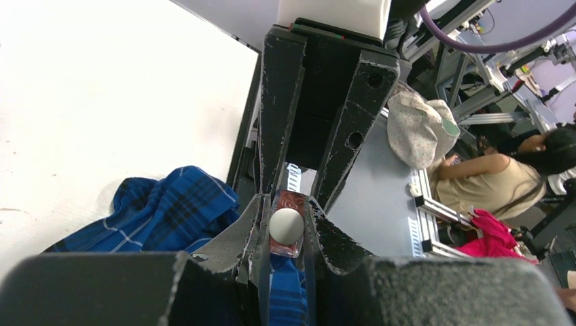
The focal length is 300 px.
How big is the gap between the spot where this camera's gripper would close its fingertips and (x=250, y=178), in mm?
383

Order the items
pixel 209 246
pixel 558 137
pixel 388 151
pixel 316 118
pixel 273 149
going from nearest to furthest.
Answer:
pixel 209 246 → pixel 273 149 → pixel 316 118 → pixel 388 151 → pixel 558 137

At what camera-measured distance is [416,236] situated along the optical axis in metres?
0.742

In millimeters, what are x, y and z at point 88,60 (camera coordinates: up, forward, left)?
(162, 449, 313)

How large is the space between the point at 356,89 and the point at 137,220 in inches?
12.35

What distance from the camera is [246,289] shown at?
0.264ft

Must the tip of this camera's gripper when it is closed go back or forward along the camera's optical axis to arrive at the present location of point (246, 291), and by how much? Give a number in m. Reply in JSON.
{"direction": "back", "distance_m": 0.070}

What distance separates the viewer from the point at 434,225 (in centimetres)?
80.7

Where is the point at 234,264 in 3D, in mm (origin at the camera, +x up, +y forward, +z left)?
(-23, 67, 13)

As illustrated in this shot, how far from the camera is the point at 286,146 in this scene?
6.66 inches

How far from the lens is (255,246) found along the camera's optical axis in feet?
0.320

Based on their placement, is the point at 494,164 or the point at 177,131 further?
the point at 494,164

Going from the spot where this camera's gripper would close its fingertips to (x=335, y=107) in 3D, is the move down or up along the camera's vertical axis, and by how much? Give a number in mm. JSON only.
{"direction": "up", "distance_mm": 54}

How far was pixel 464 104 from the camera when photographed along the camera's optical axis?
2.584 metres

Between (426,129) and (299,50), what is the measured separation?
73.5cm

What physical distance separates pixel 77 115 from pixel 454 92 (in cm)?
276.0

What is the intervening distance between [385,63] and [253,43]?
66.0cm

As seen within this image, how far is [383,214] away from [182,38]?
58.5cm

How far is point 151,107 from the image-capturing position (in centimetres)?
47.5

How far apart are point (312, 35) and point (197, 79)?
45.5cm

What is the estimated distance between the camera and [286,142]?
0.168m

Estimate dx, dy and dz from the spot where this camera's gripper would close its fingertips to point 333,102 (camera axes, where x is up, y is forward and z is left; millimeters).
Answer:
(57, 28, -27)

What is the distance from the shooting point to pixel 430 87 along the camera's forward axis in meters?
2.873

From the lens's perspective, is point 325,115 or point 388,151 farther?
point 388,151

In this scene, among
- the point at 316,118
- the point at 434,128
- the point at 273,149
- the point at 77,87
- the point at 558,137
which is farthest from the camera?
the point at 558,137

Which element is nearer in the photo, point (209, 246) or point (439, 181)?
point (209, 246)

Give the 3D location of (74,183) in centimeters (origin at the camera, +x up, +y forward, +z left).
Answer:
(-2.2, 36.8, 27.5)
